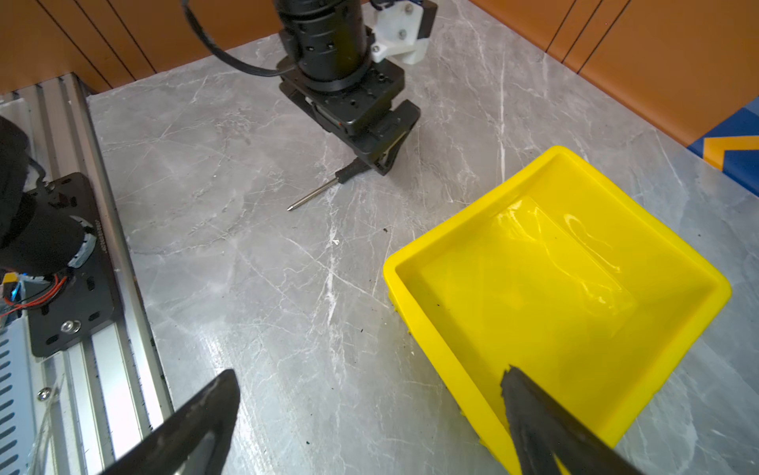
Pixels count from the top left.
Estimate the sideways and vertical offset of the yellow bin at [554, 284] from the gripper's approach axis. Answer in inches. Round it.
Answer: right by 8 inches, down by 4 inches
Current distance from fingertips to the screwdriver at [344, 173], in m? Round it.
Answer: 0.27 meters
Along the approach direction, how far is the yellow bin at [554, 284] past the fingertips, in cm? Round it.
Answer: 17 centimeters
